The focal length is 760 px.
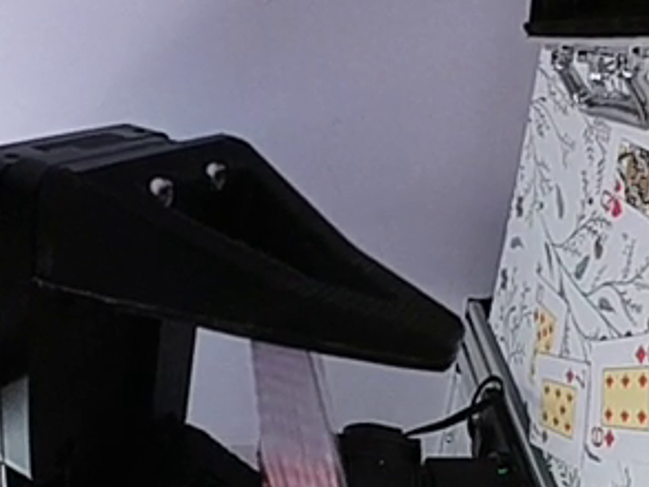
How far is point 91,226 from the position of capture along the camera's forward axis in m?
0.130

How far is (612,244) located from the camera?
0.397 metres

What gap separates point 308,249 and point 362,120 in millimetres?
477

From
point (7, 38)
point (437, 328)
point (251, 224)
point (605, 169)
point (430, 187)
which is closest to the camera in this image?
point (437, 328)

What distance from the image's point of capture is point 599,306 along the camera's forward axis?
1.331 ft

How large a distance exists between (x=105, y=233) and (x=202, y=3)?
1.595 feet

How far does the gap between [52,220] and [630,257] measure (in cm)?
32.1

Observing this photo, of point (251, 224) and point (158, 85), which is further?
point (158, 85)

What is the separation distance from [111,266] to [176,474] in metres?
0.078

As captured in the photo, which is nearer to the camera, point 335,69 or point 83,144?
point 83,144

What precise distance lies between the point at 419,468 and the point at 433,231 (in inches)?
9.61

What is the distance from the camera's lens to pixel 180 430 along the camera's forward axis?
202mm

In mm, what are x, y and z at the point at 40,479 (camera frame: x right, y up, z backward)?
(-62, -50, -151)

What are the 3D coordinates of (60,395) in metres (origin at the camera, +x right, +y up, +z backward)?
(-0.057, -0.032, -0.153)

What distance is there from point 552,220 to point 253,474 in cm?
35.1

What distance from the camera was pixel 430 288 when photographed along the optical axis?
0.698 metres

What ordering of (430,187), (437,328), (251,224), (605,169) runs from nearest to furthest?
(437,328), (251,224), (605,169), (430,187)

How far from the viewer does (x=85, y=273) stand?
131 mm

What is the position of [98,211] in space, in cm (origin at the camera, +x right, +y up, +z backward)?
(-4.0, 0.6, -13.0)

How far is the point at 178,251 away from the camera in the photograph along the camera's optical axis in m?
0.132

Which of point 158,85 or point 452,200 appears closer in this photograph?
point 158,85

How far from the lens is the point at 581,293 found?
43.3 cm

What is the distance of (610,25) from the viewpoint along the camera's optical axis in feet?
1.069
